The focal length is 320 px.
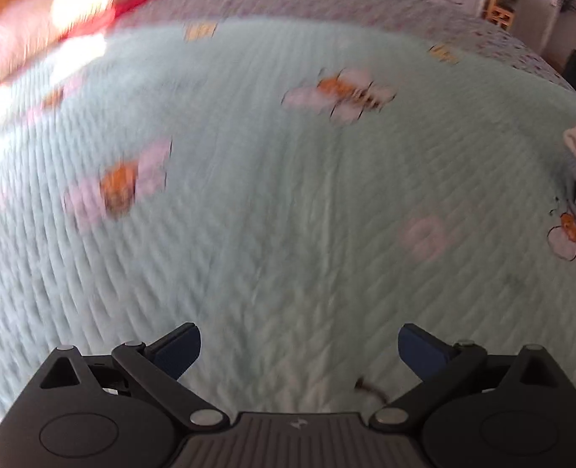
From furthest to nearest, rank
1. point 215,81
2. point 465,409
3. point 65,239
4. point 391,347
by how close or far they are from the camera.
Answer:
1. point 215,81
2. point 65,239
3. point 391,347
4. point 465,409

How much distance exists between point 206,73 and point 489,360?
1.621ft

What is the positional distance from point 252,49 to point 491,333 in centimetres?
54.9

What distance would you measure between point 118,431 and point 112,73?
2.002 feet

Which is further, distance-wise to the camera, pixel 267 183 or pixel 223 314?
pixel 267 183

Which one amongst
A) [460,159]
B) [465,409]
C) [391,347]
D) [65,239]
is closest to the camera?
[465,409]

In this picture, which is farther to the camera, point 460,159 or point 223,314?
point 460,159

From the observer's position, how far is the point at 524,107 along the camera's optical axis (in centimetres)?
44.1

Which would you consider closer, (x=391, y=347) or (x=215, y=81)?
(x=391, y=347)

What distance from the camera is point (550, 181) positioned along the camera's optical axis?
312 mm

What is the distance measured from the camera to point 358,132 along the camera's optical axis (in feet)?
1.117

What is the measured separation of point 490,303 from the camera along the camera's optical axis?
0.708 feet

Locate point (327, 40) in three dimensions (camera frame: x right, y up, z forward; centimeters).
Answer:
(7.4, 38.4, 53.2)

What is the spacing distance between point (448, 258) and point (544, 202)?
0.634 ft

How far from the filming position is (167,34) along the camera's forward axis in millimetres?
581

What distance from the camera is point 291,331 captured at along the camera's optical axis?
20.6cm

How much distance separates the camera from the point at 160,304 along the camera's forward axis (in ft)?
0.701

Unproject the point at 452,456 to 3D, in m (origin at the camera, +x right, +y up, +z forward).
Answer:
(0.031, -0.042, 0.042)

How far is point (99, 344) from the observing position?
0.634ft

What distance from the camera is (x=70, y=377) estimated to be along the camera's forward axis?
0.073m

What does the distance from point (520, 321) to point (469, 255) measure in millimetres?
76

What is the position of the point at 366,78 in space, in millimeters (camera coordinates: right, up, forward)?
(119, 241, 430)

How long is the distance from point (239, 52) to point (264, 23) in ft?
0.654
